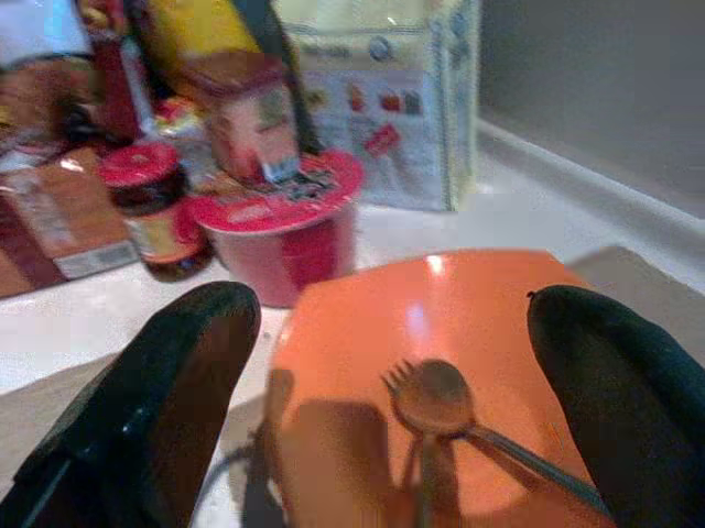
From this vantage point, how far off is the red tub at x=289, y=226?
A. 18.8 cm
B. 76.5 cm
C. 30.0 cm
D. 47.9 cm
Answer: C
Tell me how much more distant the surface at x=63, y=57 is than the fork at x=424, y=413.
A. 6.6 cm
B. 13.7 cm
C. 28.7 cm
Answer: A
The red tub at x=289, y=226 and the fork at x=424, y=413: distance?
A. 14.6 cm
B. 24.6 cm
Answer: A
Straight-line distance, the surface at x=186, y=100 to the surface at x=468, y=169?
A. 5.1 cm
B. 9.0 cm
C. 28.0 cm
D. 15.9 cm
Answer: C
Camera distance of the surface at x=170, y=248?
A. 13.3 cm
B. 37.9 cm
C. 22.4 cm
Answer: B
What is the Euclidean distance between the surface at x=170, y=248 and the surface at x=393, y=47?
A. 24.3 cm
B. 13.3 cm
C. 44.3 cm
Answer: A
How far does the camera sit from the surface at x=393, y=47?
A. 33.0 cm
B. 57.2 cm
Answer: A
